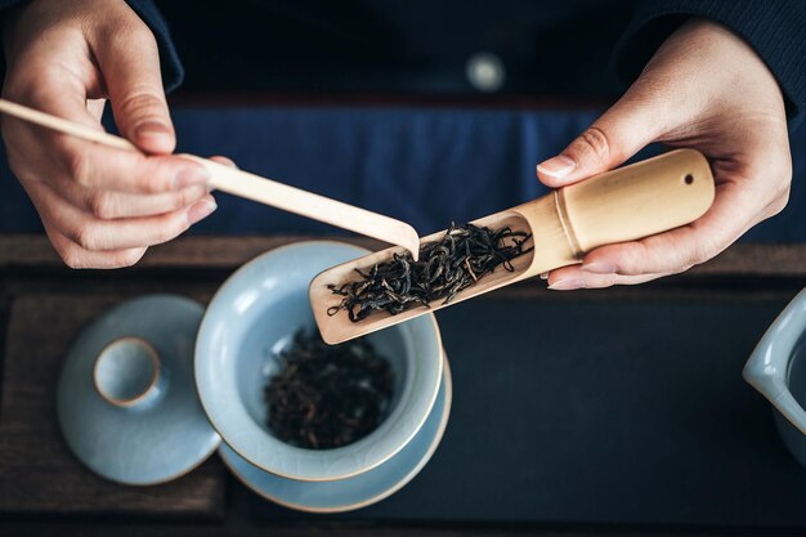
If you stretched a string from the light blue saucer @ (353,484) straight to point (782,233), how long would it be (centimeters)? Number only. 24.7
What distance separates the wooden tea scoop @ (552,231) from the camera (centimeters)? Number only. 39.4
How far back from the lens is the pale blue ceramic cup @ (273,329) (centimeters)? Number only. 44.8
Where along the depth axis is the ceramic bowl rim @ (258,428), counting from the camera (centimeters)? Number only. 40.6
